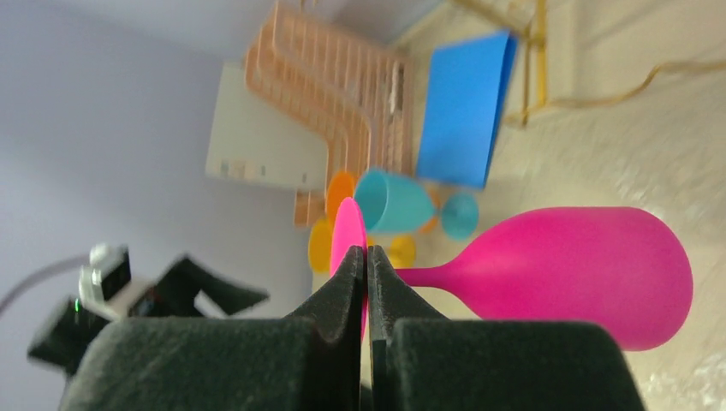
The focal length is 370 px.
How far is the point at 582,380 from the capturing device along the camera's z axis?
31 mm

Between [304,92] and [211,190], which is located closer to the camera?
[304,92]

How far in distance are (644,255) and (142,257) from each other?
87.9 centimetres

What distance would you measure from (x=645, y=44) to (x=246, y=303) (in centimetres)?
53.2

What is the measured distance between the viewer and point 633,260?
0.17 m

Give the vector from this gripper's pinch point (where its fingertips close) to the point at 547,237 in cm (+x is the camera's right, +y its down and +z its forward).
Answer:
(8.5, -0.3, 2.5)

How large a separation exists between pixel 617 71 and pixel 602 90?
0.89 inches

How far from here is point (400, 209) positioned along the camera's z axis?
45.6cm

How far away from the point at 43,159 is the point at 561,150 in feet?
2.99

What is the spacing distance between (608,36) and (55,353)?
707 mm

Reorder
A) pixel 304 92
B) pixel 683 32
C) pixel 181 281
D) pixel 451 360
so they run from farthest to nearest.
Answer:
1. pixel 304 92
2. pixel 181 281
3. pixel 683 32
4. pixel 451 360

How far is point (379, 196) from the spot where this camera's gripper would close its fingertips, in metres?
0.37

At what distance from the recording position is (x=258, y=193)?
3.104 feet

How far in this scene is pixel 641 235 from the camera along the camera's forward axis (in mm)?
180

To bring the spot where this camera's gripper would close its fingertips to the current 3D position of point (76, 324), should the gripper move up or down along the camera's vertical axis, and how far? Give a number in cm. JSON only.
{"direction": "down", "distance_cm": 11.0}

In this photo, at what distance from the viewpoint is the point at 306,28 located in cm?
59.8

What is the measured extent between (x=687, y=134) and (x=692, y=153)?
0.75 inches

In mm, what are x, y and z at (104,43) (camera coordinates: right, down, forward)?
(-575, -364, 794)

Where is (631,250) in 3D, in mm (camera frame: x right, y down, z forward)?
(124, 18, 175)

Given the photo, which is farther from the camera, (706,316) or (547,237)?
(706,316)

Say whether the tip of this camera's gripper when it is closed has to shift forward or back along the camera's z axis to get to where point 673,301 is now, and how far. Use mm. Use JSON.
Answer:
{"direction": "forward", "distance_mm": 27}

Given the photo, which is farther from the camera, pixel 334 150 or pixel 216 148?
pixel 334 150

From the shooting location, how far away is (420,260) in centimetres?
63.2

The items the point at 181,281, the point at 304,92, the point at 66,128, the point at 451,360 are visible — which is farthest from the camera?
the point at 66,128

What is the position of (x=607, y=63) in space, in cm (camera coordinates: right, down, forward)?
(26.5, -16.5, 41.0)

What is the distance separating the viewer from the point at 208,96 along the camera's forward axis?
902 mm

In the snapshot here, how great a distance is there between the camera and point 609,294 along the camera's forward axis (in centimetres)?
17.0
